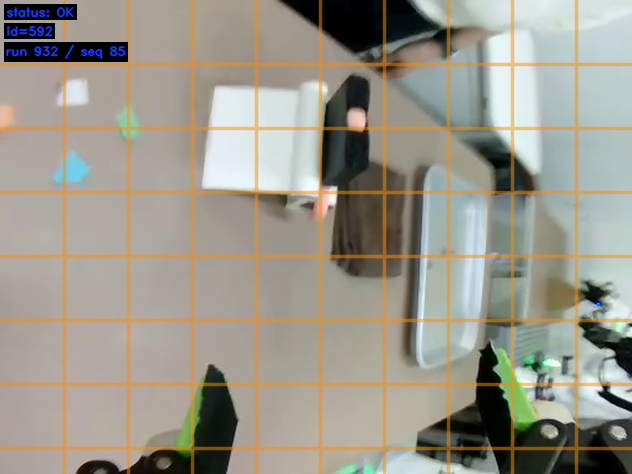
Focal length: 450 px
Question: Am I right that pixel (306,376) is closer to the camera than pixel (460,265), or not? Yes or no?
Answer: yes

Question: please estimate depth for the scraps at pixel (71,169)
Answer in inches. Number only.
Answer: 12.6

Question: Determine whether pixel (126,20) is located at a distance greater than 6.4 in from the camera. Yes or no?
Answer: yes

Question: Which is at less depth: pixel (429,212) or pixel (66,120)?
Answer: pixel (66,120)

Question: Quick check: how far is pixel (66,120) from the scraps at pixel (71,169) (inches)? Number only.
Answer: 1.5

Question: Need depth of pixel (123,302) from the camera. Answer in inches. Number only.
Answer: 14.1

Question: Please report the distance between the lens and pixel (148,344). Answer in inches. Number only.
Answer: 14.8

